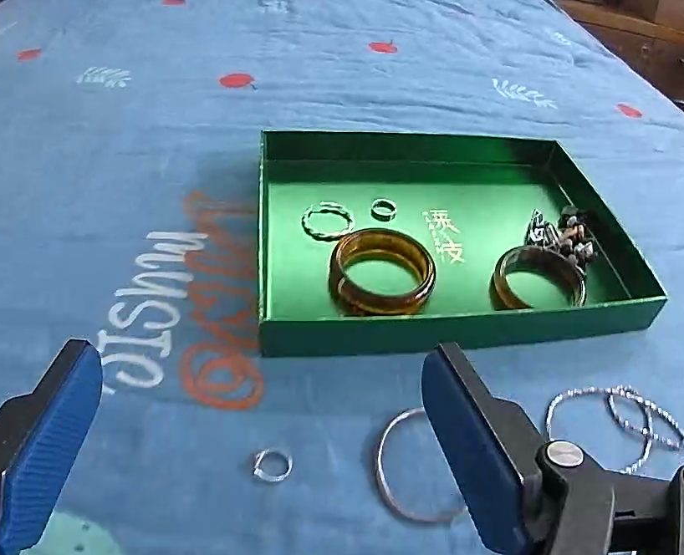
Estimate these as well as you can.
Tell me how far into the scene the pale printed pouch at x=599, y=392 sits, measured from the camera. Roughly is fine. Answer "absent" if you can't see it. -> absent
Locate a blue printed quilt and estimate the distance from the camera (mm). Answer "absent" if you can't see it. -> x=101, y=108, 527 millimeters
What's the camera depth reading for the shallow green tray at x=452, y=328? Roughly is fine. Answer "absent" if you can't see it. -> Roughly 315 millimeters.
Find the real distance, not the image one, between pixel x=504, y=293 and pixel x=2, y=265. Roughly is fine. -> Roughly 384 millimeters.
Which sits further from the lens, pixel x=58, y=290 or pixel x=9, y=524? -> Pixel x=58, y=290.
